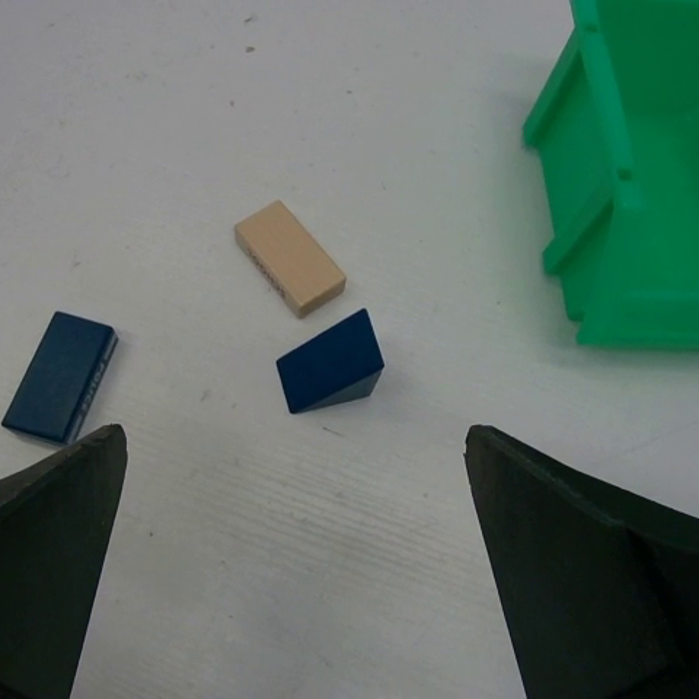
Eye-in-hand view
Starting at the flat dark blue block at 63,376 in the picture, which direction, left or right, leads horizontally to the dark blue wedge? right
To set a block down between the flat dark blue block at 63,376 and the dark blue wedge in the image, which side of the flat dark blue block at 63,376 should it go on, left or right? right
